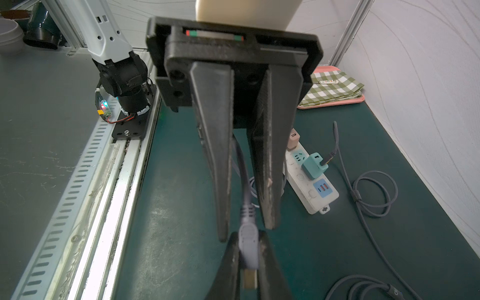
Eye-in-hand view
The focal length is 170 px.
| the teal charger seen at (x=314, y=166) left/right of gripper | right |
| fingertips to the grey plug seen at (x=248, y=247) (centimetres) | 1.6 |
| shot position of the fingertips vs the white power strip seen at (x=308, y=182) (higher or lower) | lower |
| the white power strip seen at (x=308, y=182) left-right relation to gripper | right |
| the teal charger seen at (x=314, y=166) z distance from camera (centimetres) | 37.8 |
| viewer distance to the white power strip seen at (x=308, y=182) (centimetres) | 39.3 |
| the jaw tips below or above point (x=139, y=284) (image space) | above |
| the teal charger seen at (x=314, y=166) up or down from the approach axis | down |
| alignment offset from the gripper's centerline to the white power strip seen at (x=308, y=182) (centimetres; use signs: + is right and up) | [14.3, -15.7] |
